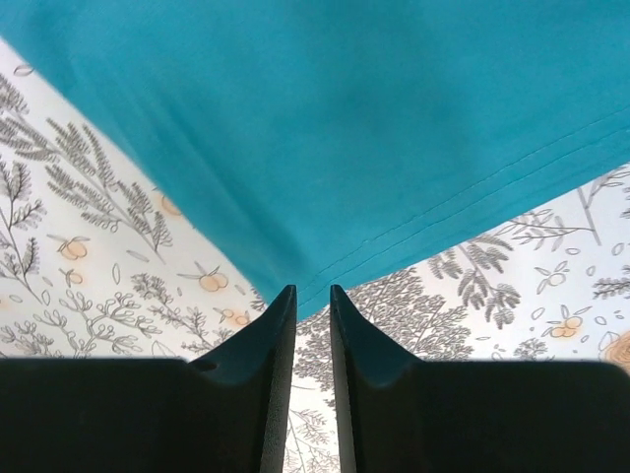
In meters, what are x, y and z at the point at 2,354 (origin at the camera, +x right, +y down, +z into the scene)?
(-0.193, 0.070, 0.236)

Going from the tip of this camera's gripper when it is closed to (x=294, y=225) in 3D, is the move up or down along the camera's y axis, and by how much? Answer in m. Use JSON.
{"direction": "up", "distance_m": 0.026}

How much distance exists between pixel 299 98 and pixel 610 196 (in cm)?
13.9

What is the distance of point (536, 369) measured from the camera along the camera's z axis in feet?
0.109

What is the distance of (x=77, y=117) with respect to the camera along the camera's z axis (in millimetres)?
150

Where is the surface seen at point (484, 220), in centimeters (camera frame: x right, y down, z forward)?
(7.5, -0.9, 17.0)

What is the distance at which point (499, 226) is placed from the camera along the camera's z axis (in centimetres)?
17.5

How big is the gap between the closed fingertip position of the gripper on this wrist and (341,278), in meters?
0.044

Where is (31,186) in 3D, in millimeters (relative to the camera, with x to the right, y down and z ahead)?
(-124, -24, 168)

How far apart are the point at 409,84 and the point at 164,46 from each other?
87mm

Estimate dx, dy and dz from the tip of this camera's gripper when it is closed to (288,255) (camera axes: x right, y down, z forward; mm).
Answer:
(-11, -12, 35)

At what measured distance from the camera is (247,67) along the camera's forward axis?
13.7 cm

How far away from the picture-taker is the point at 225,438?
0.161 ft

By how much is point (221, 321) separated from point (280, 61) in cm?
13.9

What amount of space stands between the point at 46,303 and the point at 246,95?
0.540ft

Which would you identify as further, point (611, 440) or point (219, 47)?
point (219, 47)

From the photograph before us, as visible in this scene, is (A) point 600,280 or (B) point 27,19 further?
(A) point 600,280

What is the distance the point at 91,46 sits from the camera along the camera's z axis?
133 mm

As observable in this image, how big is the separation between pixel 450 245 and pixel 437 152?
47 millimetres

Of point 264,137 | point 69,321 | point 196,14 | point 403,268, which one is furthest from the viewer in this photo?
point 69,321

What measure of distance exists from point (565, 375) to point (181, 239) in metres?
0.173

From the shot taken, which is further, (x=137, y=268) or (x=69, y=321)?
(x=69, y=321)

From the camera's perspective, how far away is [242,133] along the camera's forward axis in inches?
5.94

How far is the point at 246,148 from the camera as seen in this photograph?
0.154 metres

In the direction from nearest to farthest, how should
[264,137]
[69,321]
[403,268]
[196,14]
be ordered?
[196,14] → [264,137] → [403,268] → [69,321]

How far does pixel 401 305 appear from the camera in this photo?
0.673 feet

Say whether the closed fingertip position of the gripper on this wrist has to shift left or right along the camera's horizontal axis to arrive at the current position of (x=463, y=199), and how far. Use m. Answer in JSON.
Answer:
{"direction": "right", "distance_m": 0.064}
